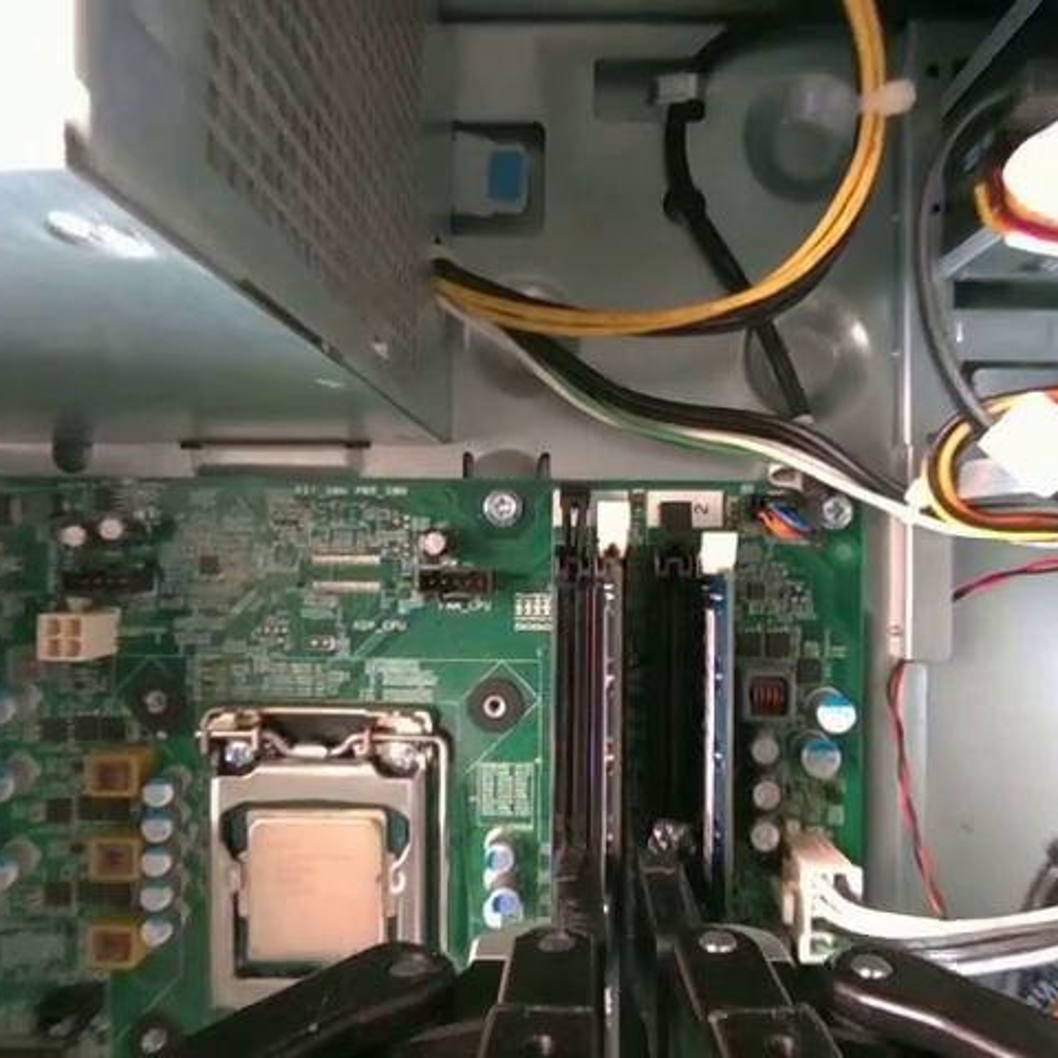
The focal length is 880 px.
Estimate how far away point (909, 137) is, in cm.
19.5
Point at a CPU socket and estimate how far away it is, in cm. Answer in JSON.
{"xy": [314, 882], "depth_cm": 18.6}
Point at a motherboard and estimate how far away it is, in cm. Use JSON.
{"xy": [305, 598], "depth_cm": 19.2}
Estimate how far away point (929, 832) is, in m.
0.20
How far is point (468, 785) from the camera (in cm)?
19.0
